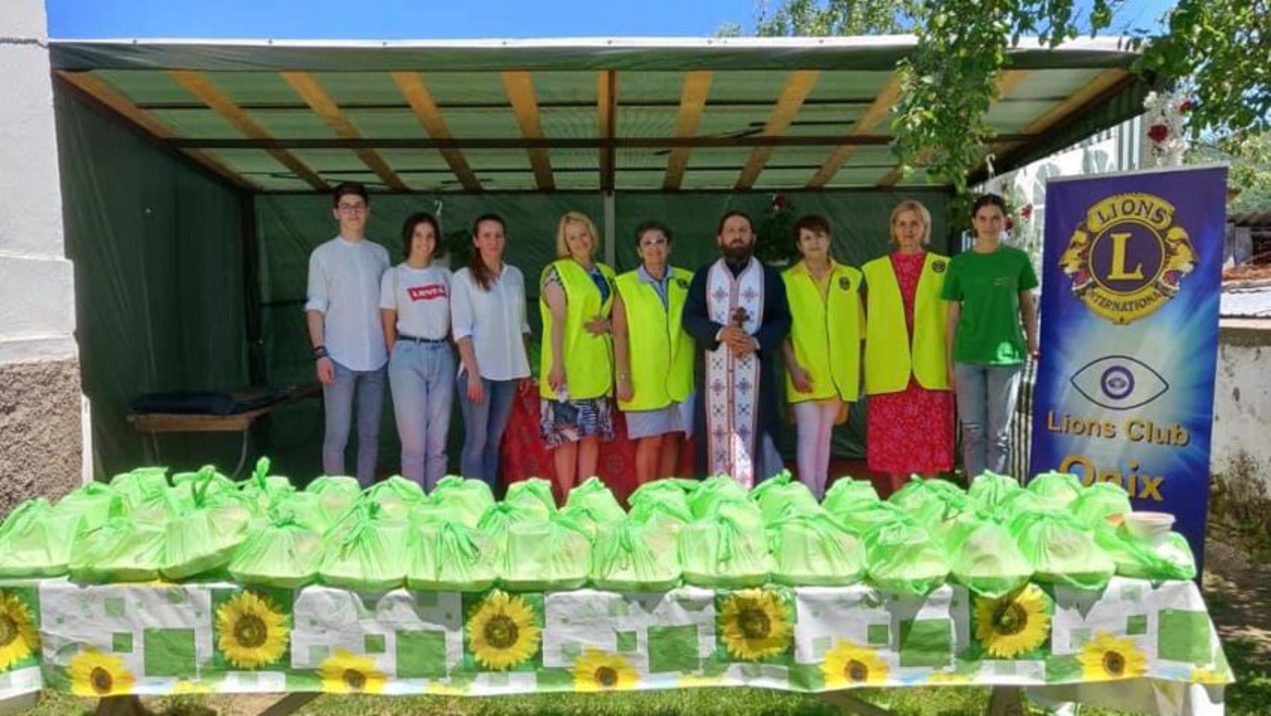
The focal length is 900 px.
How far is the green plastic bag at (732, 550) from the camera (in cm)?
161.7
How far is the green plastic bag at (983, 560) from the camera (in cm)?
158.6
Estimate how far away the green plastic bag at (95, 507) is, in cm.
186.1
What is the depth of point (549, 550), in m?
1.611
